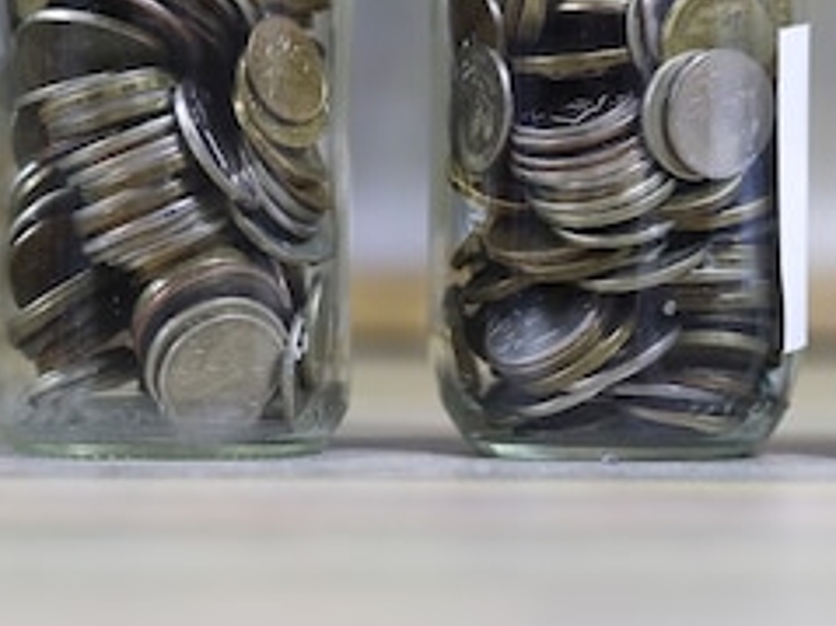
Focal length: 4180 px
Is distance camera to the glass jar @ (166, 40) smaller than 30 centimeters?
no

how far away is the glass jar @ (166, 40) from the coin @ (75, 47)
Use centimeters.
1.6

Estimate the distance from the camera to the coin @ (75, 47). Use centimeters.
72.3

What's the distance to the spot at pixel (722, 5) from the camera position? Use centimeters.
72.7

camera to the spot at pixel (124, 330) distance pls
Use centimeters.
71.9

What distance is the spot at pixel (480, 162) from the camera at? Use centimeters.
72.8

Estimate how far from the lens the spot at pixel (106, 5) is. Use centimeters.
72.2

